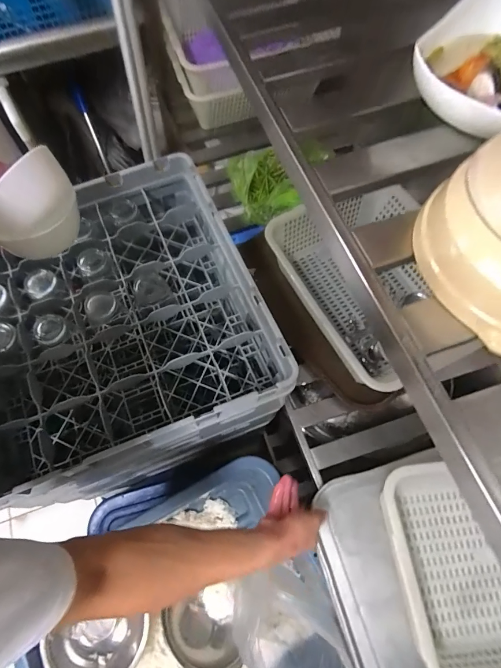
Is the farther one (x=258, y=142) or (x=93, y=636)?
(x=258, y=142)

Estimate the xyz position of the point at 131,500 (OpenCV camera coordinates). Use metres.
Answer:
(-0.285, 0.392, 0.749)

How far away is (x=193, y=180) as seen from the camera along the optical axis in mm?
662

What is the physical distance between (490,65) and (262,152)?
2.208ft

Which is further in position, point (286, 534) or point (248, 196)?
point (248, 196)

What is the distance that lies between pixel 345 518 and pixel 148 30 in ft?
4.21

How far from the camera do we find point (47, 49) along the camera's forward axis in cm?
75.7

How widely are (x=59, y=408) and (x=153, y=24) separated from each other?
1.04 meters

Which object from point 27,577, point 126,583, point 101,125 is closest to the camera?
point 27,577

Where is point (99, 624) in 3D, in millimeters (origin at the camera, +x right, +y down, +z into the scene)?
(-287, 547, 578)

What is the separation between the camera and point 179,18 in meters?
0.92

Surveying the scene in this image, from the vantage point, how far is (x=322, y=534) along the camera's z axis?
1.846ft

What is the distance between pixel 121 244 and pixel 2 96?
1.648 feet

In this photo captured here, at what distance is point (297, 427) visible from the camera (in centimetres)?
67.0

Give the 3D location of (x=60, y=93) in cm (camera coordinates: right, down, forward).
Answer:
(-74.7, -92.4, 128.4)

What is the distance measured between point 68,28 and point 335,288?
0.82m

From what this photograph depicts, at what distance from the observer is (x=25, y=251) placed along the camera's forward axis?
14.04 inches

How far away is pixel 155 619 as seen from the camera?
596 mm

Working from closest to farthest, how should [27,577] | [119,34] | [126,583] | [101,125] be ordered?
[27,577] < [126,583] < [119,34] < [101,125]

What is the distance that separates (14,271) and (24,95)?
48.51 inches

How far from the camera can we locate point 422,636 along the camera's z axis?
1.442ft

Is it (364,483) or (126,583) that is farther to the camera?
(364,483)

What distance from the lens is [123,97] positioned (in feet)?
3.71
